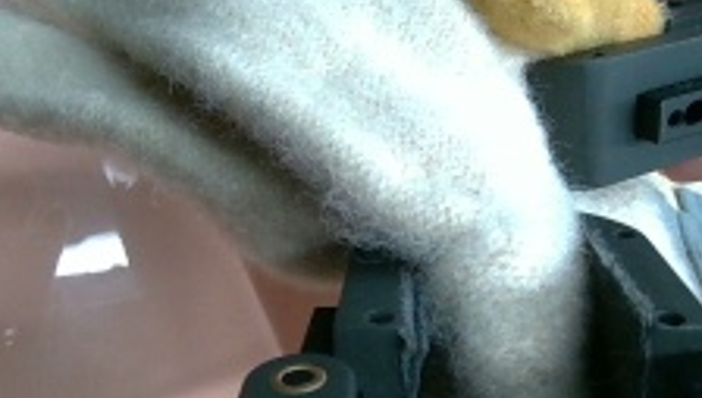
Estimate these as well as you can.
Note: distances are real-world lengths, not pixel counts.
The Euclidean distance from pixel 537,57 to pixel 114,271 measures 17.6 centimeters.
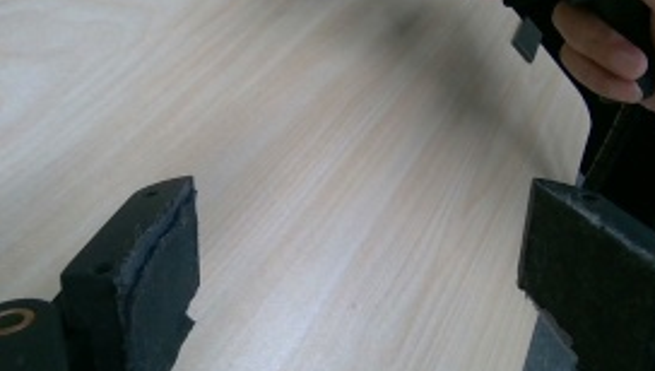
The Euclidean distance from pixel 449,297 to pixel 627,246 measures 17.5 centimeters.
